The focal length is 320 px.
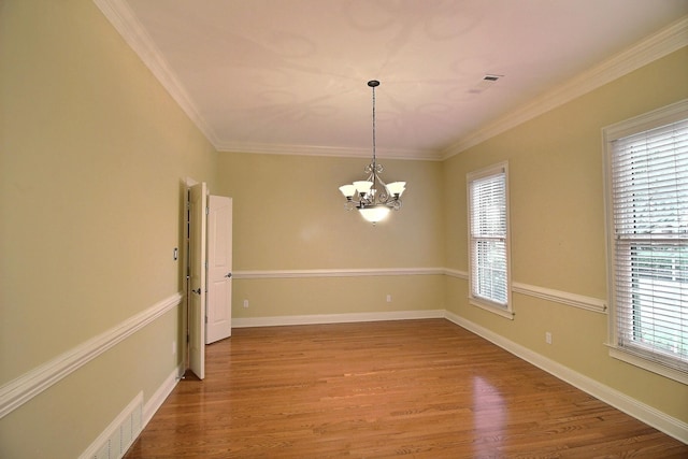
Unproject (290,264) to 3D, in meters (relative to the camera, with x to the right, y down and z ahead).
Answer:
(-0.87, 0.58, 5.24)

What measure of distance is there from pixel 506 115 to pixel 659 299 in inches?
97.0

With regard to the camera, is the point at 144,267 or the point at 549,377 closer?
the point at 144,267

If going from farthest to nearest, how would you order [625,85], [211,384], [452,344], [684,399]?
[452,344] > [211,384] > [625,85] > [684,399]

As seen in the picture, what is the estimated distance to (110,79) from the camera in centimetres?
198

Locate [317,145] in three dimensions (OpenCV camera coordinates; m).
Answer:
(-0.43, -1.37, 5.21)

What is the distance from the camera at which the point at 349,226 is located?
543 cm

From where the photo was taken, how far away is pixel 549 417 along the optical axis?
8.41ft

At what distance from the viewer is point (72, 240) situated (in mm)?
1629

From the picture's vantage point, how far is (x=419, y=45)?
2451mm

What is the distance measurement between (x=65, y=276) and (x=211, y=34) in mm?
1840

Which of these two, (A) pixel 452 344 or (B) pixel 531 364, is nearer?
(B) pixel 531 364

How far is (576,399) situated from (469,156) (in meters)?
3.35

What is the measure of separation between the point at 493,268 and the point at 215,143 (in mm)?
4442

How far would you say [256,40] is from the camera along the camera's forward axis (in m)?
2.37

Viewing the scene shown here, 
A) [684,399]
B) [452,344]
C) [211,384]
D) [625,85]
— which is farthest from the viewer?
[452,344]

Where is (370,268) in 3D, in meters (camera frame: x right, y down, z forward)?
(0.45, 0.66, 5.49)

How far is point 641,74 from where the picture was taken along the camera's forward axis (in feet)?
8.30

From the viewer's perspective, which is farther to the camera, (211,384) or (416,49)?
(211,384)

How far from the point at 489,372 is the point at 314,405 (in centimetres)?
192

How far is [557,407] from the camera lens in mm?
2703

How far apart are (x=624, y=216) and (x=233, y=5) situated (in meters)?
3.36

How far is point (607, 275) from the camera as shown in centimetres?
277
